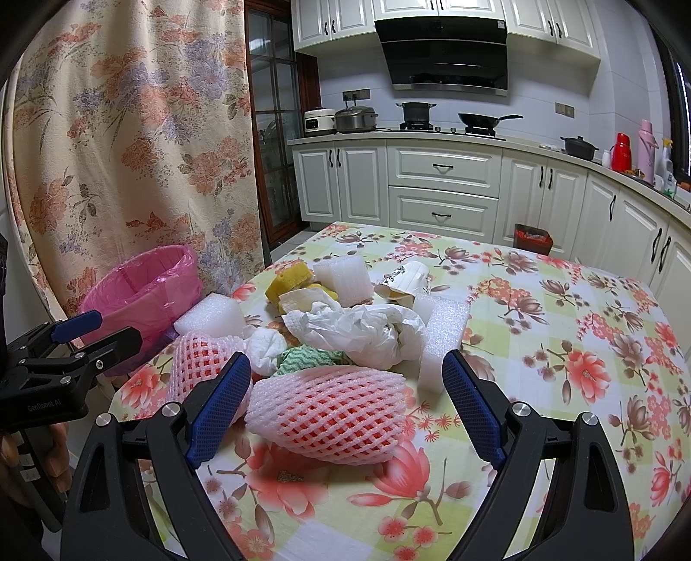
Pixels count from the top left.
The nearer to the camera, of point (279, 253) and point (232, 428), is point (232, 428).
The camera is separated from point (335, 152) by 5.6 ft.
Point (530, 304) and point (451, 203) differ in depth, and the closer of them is point (530, 304).
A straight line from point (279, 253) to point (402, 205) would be 3.2 ft long.
